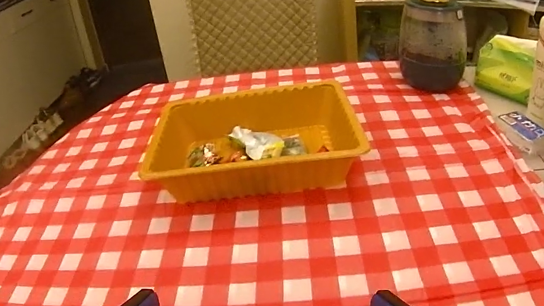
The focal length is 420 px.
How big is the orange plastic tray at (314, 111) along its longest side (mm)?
about 277 mm
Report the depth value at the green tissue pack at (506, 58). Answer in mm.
about 650 mm
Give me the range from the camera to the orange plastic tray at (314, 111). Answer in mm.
about 640 mm
